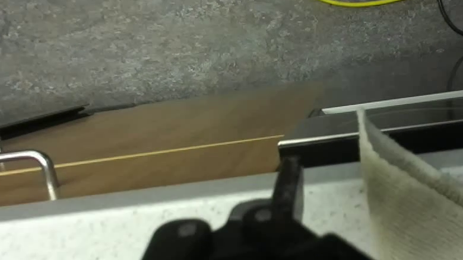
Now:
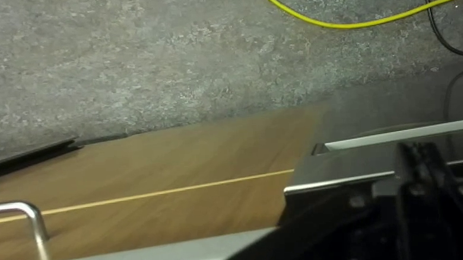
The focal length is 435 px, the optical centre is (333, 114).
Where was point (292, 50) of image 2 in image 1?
[299, 26]
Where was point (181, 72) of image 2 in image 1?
[189, 45]
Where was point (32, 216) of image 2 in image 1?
[44, 164]
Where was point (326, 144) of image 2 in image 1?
[323, 109]
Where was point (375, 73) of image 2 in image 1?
[381, 52]
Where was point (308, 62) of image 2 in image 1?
[315, 39]
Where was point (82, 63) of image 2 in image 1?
[93, 32]
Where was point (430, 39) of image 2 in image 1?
[437, 21]
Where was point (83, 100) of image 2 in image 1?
[94, 70]
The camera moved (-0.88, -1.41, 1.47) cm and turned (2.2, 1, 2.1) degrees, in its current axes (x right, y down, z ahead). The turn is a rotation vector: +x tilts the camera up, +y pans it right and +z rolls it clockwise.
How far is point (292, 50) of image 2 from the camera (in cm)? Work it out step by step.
In image 1: (299, 26)
Lens distortion: small
Corrected for the turn = (299, 26) rotated by (-2.2, -1, -2.1) degrees = (289, 45)
Shift in y = 45 − 50 = -5 px, too small to triangulate
Depth ≈ 106.4 cm
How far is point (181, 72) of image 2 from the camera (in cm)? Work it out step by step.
In image 1: (189, 45)
Lens distortion: small
Corrected for the turn = (189, 45) rotated by (-2.2, -1, -2.1) degrees = (179, 67)
Shift in y = 67 − 72 = -5 px, too small to triangulate
Depth ≈ 109.9 cm
